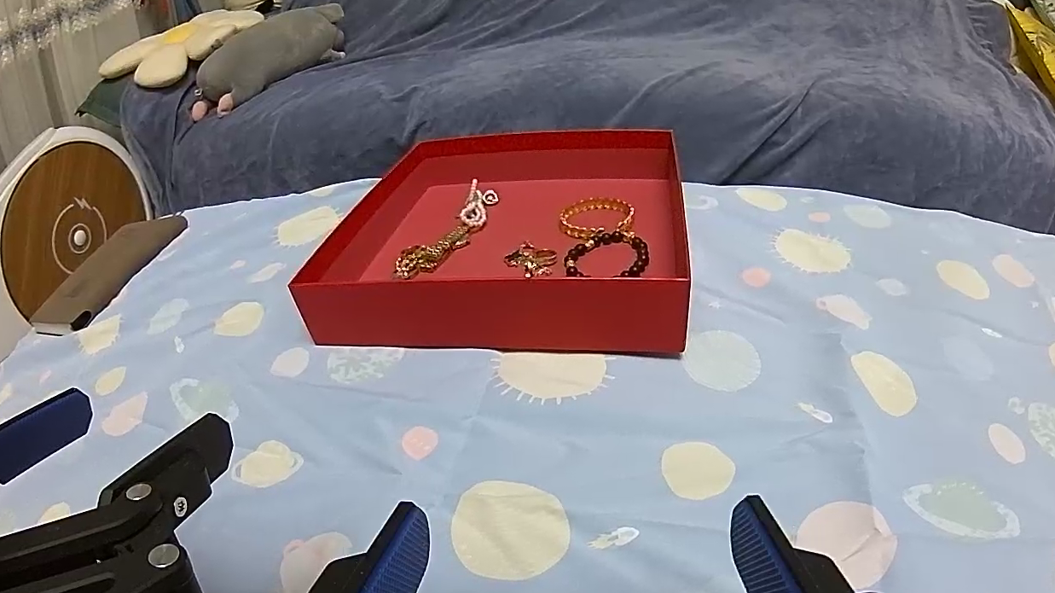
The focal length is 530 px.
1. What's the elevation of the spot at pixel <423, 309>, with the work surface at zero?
0.030 meters
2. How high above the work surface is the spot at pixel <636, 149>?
0.032 meters
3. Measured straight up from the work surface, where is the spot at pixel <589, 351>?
0.000 meters
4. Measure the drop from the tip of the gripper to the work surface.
0.087 meters
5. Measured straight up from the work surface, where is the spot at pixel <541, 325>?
0.020 meters
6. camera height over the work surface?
0.204 meters
